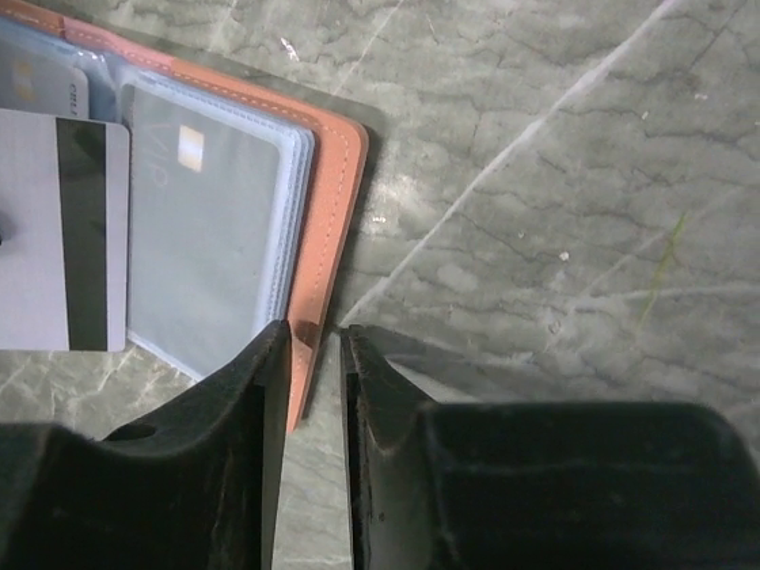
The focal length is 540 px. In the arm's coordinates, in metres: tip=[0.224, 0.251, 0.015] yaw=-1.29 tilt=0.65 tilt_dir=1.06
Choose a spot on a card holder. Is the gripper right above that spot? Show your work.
Card holder: pixel (116, 60)
Spot straight below the gripper: (324, 327)
Error right in the picture ~ -0.065 m
Error up in the picture ~ 0.069 m
Picture right, in the arm's axes = (cos(yaw), sin(yaw)) = (cos(-1.29), sin(-1.29)) = (0.277, -0.961)
Picture up, in the arm's axes = (-sin(yaw), cos(yaw)) = (0.961, 0.277)
Move = error right * picture right + error up * picture up = -0.065 * (0.277, -0.961) + 0.069 * (0.961, 0.277) = (0.048, 0.082) m
New position = tip + move = (0.224, 0.251) + (0.048, 0.082) = (0.272, 0.333) m
Length of the move = sqrt(0.048**2 + 0.082**2) = 0.095 m
Lined up (within 0.02 m)? 0.095 >= 0.02, so no
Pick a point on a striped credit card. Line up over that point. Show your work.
Striped credit card: pixel (49, 175)
Spot straight below the gripper: (324, 327)
Error right in the picture ~ -0.080 m
Error up in the picture ~ 0.038 m
Picture right, in the arm's axes = (cos(yaw), sin(yaw)) = (cos(-1.29), sin(-1.29)) = (0.277, -0.961)
Picture up, in the arm's axes = (-sin(yaw), cos(yaw)) = (0.961, 0.277)
Move = error right * picture right + error up * picture up = -0.080 * (0.277, -0.961) + 0.038 * (0.961, 0.277) = (0.014, 0.087) m
New position = tip + move = (0.224, 0.251) + (0.014, 0.087) = (0.238, 0.338) m
Length of the move = sqrt(0.014**2 + 0.087**2) = 0.088 m
Lined up to begin with (within 0.02 m)? 0.088 >= 0.02, so no
